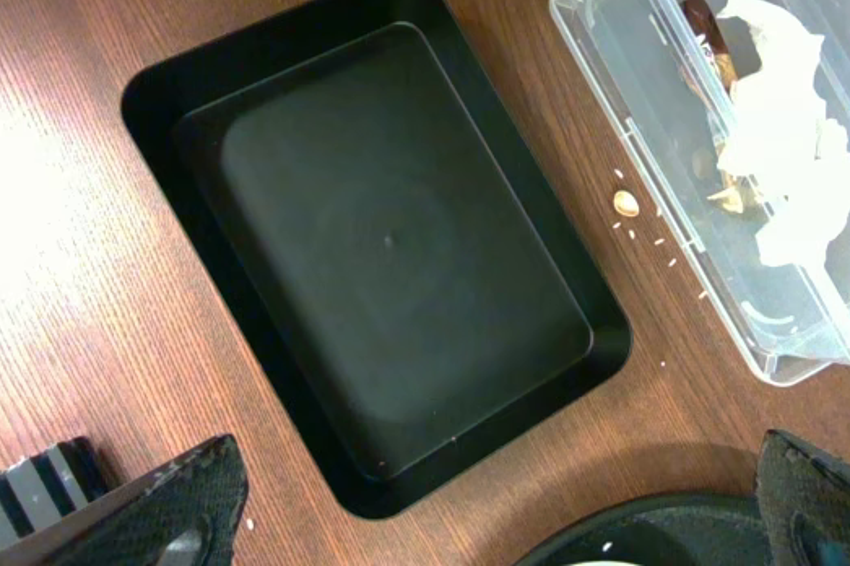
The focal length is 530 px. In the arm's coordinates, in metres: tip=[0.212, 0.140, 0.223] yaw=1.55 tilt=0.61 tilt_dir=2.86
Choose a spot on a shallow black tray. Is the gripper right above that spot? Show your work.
Shallow black tray: pixel (408, 278)
Spot straight below the gripper: (434, 376)
Offset right in the picture ≈ -0.017 m
Offset up in the picture ≈ 0.061 m
Picture right, in the arm's axes = (cos(yaw), sin(yaw)) = (cos(1.55), sin(1.55)) = (0.021, 1.000)
Picture up, in the arm's axes = (-sin(yaw), cos(yaw)) = (-1.000, 0.021)
Move = offset right × picture right + offset up × picture up = -0.017 × (0.021, 1.000) + 0.061 × (-1.000, 0.021) = (-0.061, -0.016) m
Goal = tip + move = (0.212, 0.140) + (-0.061, -0.016) = (0.151, 0.124) m
Distance to move = √((-0.061)² + (-0.016)²) = 0.063 m
Lined up (within 0.02 m)? 0.063 ≥ 0.02, so no
